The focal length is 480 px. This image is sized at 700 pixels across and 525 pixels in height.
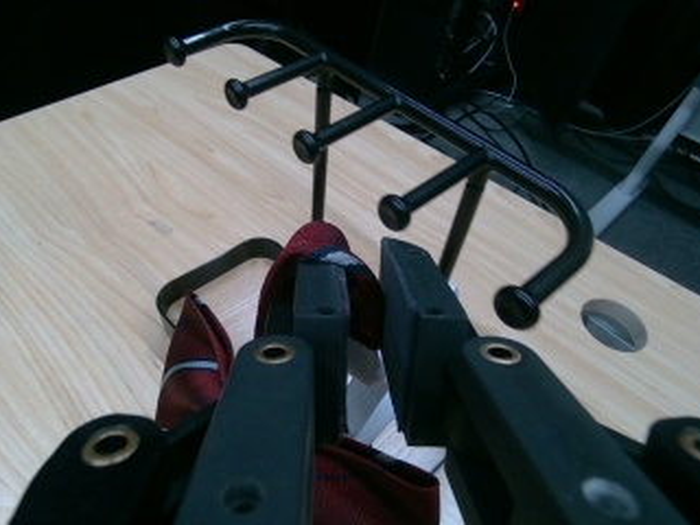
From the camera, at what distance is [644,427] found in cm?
32.0

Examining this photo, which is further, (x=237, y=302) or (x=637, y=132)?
(x=637, y=132)

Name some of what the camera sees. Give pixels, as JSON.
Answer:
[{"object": "bow tie", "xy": [324, 250]}]

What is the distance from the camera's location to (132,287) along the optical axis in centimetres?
34.0

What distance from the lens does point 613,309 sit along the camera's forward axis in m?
0.387

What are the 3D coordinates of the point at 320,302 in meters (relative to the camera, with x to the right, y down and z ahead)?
(-0.005, 0.007, 0.085)

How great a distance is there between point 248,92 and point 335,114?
34.9 centimetres

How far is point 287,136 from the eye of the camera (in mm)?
488

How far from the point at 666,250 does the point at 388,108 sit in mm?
1522

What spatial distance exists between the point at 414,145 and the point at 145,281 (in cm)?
30.4

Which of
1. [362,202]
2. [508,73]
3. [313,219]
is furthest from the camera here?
[508,73]

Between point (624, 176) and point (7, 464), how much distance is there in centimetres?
180.8

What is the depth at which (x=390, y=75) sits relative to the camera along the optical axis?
1.589 m

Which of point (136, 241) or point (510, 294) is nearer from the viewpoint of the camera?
point (510, 294)

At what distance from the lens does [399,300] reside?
91 mm

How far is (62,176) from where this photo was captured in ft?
1.341

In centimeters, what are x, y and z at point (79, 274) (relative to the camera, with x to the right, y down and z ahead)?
(-20.2, 0.9, 34.2)

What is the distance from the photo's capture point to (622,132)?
171.2cm
